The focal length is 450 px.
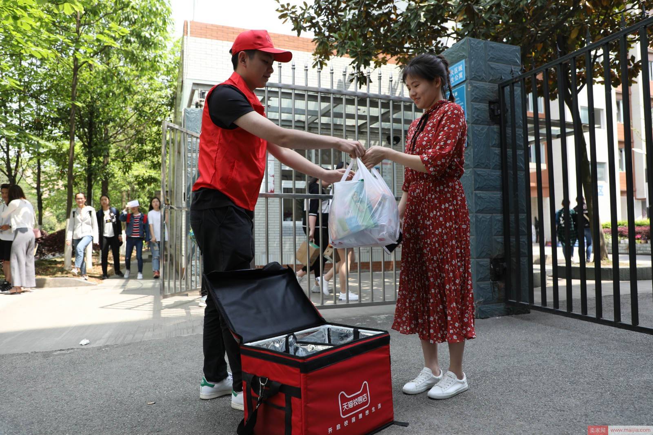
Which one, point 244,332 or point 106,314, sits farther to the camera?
point 106,314

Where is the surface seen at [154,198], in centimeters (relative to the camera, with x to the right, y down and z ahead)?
(-408, -45, 1062)

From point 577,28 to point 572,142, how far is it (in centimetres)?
2154

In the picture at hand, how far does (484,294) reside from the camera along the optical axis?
4.67m

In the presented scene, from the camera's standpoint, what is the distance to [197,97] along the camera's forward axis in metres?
7.03

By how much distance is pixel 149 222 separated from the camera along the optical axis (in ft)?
32.9

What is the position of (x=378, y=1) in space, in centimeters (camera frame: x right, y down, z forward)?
(86, -362, 752)

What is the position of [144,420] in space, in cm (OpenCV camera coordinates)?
(-100, 111, 246)

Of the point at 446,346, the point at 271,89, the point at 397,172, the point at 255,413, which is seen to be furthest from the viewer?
the point at 397,172

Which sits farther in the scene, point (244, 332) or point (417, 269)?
point (417, 269)

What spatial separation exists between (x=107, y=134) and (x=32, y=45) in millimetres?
8296

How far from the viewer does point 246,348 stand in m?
2.10

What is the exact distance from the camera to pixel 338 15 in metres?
7.91

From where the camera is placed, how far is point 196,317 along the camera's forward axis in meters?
5.40

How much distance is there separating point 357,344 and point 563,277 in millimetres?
8494

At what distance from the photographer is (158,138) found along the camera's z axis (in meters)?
18.3

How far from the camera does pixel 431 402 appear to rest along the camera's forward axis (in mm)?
2580

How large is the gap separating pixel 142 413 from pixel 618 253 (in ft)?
11.5

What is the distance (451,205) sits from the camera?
2695 mm

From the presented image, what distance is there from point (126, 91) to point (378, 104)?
12780mm

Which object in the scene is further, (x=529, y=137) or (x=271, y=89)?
(x=529, y=137)

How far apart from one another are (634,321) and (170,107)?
18.4 metres

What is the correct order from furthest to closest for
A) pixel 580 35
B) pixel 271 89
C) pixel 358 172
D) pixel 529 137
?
pixel 529 137 > pixel 580 35 > pixel 271 89 > pixel 358 172
